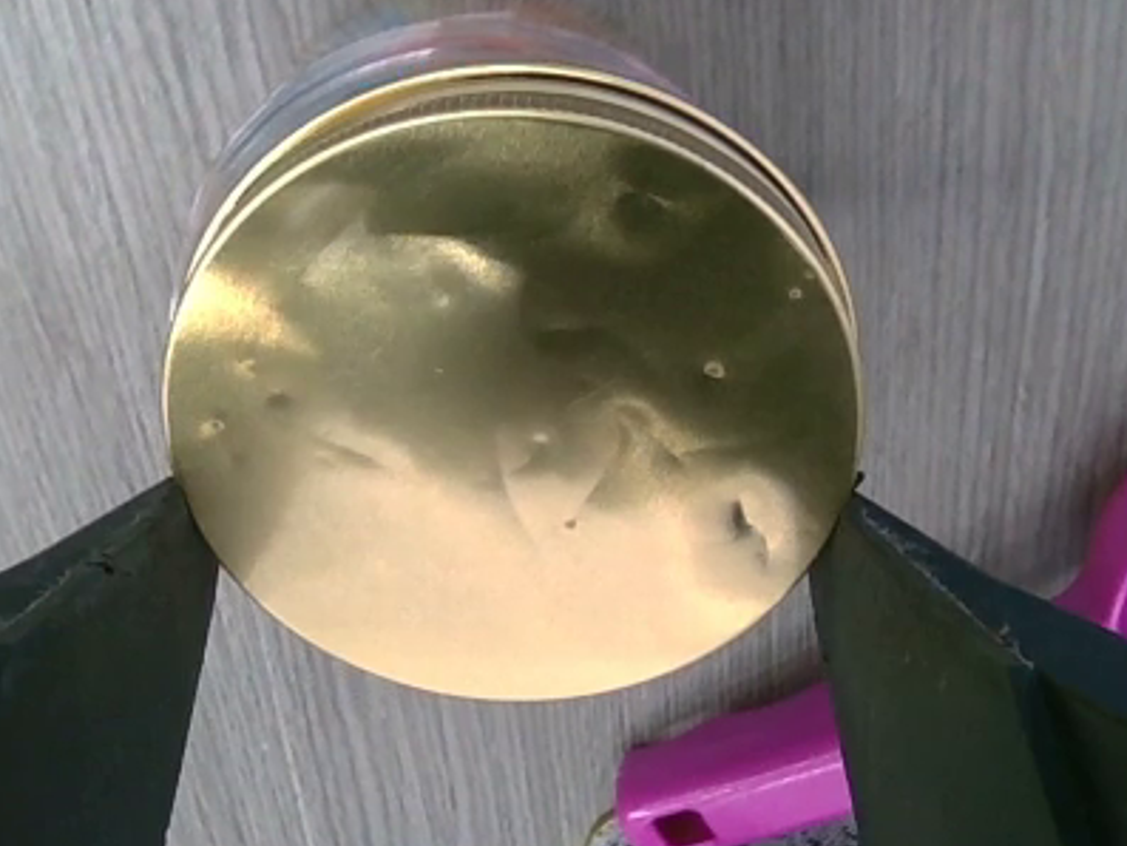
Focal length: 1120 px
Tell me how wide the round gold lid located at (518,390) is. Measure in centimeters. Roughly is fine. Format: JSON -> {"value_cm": 8}
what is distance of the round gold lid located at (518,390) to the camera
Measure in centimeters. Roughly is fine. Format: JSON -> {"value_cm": 12}
